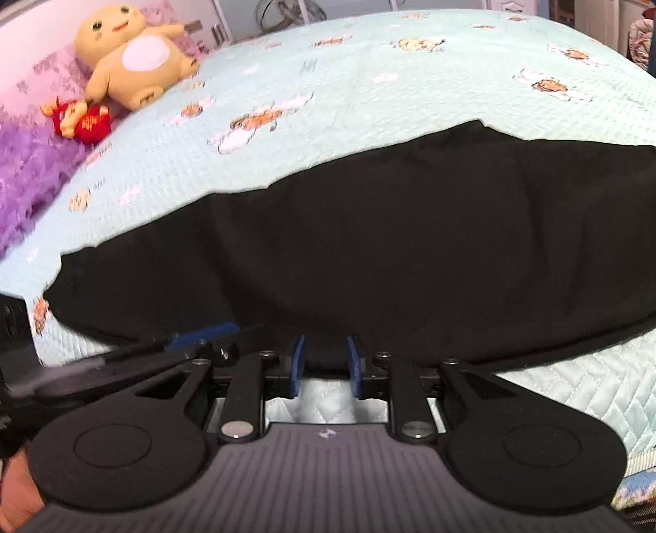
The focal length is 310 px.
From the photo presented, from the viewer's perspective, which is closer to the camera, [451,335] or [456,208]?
[451,335]

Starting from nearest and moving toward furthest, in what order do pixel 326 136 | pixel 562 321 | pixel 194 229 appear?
pixel 562 321 → pixel 194 229 → pixel 326 136

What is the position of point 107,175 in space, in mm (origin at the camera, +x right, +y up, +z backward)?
(-549, 232, -578)

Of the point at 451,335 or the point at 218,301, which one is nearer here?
the point at 451,335

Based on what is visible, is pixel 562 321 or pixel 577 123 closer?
pixel 562 321

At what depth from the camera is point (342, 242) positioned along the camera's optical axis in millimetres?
250

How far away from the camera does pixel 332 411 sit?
0.184 metres

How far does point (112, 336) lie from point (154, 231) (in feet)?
0.441

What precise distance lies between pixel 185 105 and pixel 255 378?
0.910m

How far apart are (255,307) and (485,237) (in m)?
0.193

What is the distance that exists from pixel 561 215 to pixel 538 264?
6.8 cm

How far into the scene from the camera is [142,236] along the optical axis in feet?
1.064

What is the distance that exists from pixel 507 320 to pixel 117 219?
54.3 cm

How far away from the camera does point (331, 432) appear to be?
61mm

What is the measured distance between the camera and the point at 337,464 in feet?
0.169

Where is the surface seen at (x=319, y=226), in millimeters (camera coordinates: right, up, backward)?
(-11, 38, -264)

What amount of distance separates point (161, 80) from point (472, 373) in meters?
1.474

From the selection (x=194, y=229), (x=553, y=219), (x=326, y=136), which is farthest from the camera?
(x=326, y=136)

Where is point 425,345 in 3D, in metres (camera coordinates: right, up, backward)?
(0.062, -0.049, -0.192)

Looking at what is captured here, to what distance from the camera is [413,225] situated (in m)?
0.246

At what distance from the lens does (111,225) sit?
41.2cm

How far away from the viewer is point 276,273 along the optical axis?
0.810 ft

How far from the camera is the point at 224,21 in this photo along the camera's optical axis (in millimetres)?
1866
